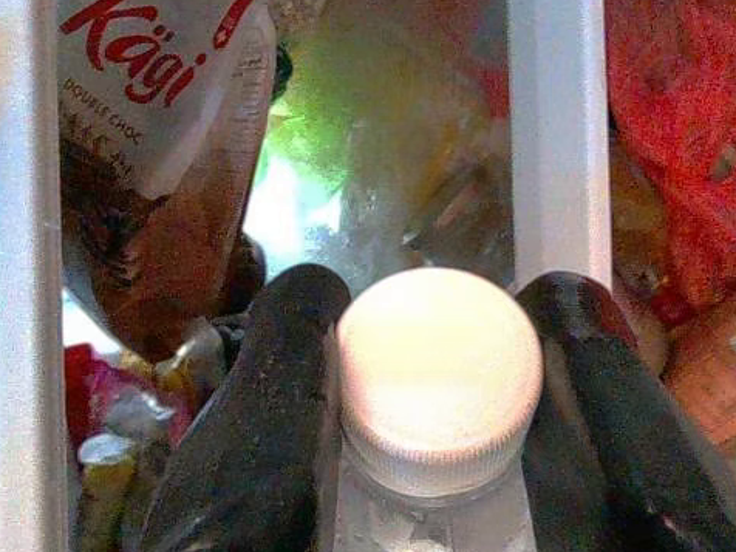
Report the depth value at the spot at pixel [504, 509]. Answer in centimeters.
9.4 centimeters

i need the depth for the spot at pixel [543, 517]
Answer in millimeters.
80 millimeters

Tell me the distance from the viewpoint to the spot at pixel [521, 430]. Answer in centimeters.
7.7 centimeters

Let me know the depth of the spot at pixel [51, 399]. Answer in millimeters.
121 millimeters

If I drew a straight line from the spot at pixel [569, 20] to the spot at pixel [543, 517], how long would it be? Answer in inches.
7.0 inches

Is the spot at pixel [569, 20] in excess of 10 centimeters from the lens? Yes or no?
yes

